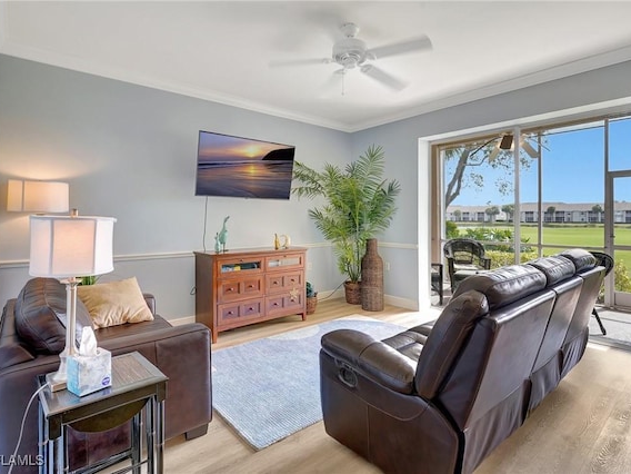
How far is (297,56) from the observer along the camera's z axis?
3.11 metres

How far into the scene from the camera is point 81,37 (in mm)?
2844

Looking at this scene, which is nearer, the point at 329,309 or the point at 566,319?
the point at 566,319

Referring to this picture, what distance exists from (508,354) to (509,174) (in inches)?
140

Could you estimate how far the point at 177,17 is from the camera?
255 centimetres

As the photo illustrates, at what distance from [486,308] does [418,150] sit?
12.2 ft

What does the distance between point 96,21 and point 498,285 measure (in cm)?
317

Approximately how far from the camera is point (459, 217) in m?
5.02

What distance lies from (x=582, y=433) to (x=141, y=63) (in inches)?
173

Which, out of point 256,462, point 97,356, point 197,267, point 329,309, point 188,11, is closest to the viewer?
point 97,356

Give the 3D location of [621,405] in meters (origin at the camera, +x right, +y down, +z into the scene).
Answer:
(2.04, 1.12, 2.30)

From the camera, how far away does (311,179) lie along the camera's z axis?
503 cm

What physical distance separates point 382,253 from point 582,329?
2921mm

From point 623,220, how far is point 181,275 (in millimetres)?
5156

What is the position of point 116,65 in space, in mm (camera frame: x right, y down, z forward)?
(-1865, -1610, 3354)

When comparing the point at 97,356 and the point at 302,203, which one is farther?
the point at 302,203

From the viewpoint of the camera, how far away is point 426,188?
484cm

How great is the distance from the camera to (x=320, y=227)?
5238 millimetres

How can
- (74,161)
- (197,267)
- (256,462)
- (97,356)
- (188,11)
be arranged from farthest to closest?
(197,267) → (74,161) → (188,11) → (256,462) → (97,356)

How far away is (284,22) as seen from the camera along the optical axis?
103 inches

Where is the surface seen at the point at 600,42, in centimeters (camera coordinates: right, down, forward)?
(237, -161, 288)

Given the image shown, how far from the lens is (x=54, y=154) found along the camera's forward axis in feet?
10.5

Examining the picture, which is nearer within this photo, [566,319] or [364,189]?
[566,319]
